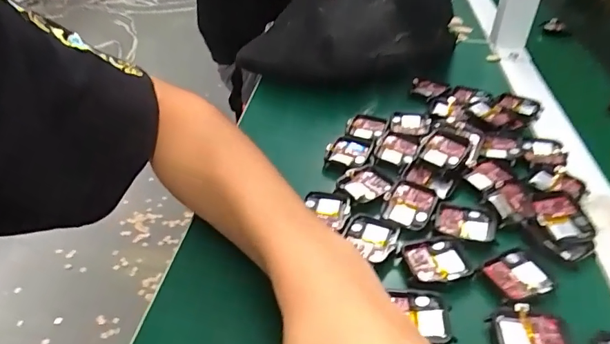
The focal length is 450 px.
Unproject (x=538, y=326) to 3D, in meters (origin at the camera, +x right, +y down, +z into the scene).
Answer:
(0.138, 0.091, 0.268)

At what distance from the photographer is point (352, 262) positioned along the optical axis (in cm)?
24.6

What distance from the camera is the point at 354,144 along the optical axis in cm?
41.7

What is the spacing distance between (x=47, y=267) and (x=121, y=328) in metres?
0.324

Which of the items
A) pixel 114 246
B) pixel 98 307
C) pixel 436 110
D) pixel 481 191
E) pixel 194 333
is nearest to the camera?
pixel 194 333

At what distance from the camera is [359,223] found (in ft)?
1.097

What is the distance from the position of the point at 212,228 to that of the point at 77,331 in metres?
0.984

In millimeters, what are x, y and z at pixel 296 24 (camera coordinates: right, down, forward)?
(-11, -183, 563)

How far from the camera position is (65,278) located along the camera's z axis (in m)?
1.240

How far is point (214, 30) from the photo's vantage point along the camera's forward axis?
47.68 inches

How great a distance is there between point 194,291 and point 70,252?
1.165 metres

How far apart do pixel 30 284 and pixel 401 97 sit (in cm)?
116.8

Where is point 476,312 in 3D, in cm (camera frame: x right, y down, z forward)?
(10.6, 8.7, 28.1)

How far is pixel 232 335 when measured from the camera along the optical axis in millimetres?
272

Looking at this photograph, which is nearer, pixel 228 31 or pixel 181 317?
pixel 181 317

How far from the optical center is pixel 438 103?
48.1 centimetres

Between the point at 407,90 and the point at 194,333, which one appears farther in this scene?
the point at 407,90

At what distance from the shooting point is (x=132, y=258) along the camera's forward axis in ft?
4.230

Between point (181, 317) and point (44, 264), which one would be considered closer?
point (181, 317)

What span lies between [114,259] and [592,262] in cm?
122.6

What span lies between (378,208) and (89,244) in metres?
1.200

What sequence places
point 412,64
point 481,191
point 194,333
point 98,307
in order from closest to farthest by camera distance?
point 194,333 → point 481,191 → point 412,64 → point 98,307

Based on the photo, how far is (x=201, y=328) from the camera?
280mm
